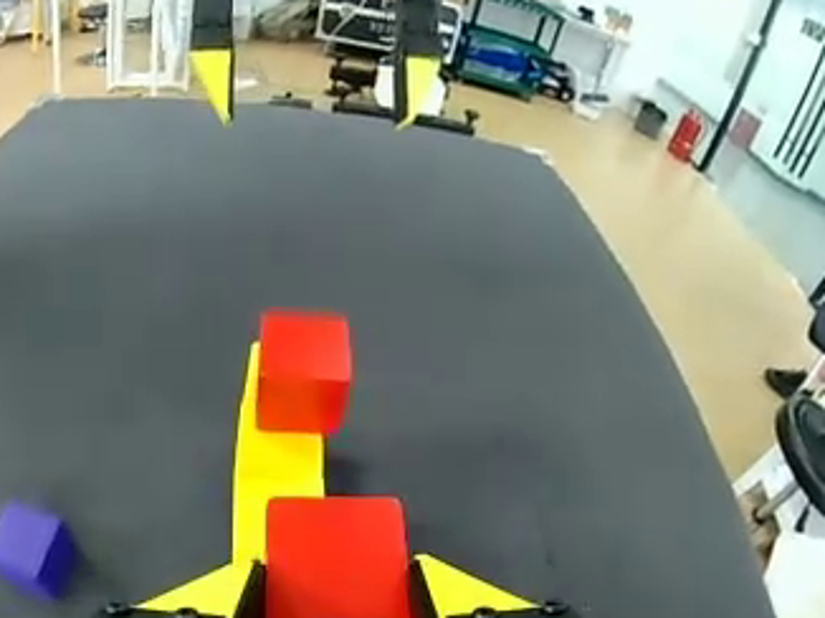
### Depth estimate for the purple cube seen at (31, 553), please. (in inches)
7.4 inches

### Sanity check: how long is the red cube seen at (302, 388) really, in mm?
41 millimetres

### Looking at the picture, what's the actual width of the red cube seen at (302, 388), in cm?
2.9 centimetres

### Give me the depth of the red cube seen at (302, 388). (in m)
0.171 metres

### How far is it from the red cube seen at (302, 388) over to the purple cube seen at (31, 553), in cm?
14.2 centimetres

